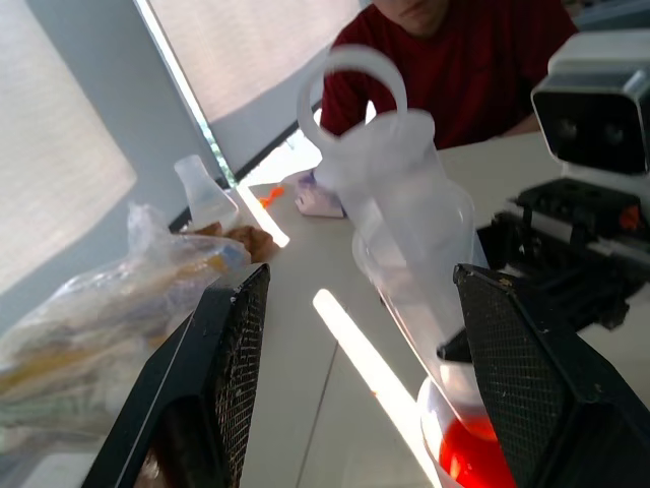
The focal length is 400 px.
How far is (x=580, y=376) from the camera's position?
0.061 m

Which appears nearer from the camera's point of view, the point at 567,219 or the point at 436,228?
the point at 436,228

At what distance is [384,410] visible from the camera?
0.343 metres

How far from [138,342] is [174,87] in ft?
2.702

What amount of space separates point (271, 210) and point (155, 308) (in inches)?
13.26

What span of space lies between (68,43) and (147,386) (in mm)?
980

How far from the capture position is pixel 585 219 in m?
0.158

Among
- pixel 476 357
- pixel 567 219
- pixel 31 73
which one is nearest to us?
pixel 476 357

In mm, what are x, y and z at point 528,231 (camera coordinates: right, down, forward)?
(93, -6, 182)

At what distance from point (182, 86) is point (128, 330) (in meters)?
0.811

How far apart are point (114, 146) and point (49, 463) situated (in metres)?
0.725

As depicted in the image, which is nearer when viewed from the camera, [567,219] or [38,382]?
[567,219]

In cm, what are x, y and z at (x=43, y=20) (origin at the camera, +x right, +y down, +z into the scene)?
(-53.8, -42.9, 75.7)

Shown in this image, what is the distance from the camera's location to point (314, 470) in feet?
1.053

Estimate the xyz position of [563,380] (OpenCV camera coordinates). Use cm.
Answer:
(3.7, 2.1, 6.1)

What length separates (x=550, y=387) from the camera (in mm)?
63

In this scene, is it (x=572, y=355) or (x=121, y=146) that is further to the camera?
(x=121, y=146)

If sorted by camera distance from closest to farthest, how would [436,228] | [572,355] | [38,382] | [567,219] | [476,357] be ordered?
[572,355] < [476,357] < [436,228] < [567,219] < [38,382]

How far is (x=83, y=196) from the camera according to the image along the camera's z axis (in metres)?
0.827

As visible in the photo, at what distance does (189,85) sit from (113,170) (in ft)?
1.111

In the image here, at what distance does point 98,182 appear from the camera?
2.804ft

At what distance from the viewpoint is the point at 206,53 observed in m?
1.103

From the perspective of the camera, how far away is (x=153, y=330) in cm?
44.5
